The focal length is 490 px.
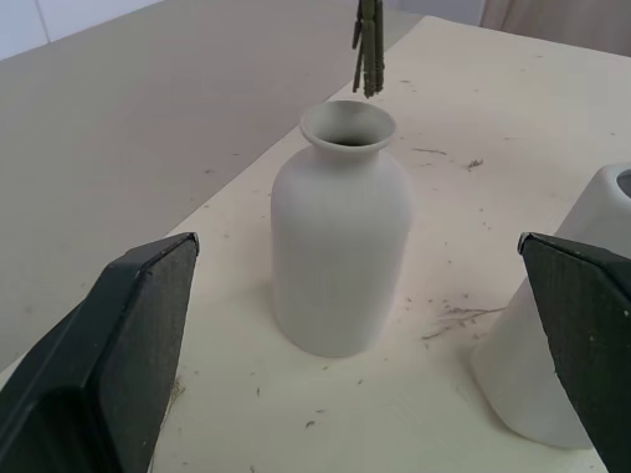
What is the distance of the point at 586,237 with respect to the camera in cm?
19.5

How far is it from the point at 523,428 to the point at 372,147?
0.16 metres

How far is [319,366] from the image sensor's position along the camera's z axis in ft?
0.94

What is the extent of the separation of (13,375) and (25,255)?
32.6 centimetres

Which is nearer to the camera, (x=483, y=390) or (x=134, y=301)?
(x=134, y=301)

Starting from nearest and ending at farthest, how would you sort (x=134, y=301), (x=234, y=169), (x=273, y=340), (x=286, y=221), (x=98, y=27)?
(x=134, y=301) → (x=286, y=221) → (x=273, y=340) → (x=234, y=169) → (x=98, y=27)

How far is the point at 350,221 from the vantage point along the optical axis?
22.8 centimetres

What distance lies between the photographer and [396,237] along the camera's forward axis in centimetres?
24.6

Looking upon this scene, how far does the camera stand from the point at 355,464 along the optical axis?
0.25 m

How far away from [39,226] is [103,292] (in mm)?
340

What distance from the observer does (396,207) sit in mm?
238

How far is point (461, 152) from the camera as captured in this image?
457 mm

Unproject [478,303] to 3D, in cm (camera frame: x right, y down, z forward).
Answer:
(10.8, 4.4, 32.5)

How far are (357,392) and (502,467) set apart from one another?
8.1cm

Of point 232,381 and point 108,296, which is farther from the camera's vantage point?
point 232,381

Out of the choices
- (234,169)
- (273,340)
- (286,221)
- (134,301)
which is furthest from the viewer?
(234,169)

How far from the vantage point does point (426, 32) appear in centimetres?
70.1

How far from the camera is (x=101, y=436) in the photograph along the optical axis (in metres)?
0.06

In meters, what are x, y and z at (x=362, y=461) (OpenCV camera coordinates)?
(0.023, 0.113, 0.248)

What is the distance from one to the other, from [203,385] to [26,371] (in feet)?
0.74

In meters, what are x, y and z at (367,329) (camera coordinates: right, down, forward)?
(0.029, 0.053, 0.281)

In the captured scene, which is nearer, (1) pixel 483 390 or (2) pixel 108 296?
(2) pixel 108 296

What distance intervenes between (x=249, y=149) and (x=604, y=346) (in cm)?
40.0
